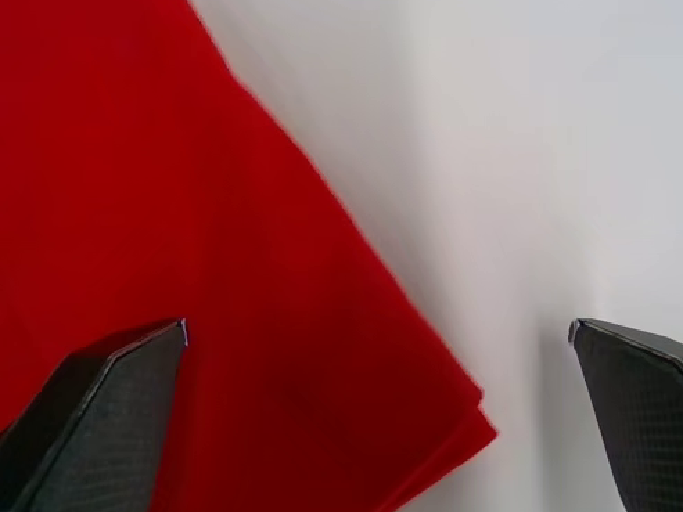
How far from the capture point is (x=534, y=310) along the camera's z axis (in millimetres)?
104

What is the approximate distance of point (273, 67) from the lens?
122 millimetres

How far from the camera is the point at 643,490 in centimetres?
7.5

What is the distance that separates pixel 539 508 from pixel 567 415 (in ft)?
0.057

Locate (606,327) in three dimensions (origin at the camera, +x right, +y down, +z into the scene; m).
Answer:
(0.045, 0.012, 0.090)

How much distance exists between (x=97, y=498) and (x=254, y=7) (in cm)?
10.7

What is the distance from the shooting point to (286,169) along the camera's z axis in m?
0.115

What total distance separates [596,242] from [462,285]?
0.095 feet

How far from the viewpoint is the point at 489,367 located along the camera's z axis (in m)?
0.101

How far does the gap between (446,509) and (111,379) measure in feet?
0.209

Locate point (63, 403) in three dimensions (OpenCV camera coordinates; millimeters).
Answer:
(-33, 17, 64)

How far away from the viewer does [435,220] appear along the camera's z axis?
10.9 centimetres

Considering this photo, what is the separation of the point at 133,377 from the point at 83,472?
1.7 centimetres

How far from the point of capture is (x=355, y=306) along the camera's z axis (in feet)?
0.340

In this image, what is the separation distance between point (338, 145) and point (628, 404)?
0.238 ft

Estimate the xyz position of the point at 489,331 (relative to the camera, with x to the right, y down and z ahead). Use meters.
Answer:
(0.028, 0.015, 0.103)

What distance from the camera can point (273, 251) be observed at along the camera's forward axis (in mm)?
107

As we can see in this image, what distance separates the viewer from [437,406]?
0.100 m
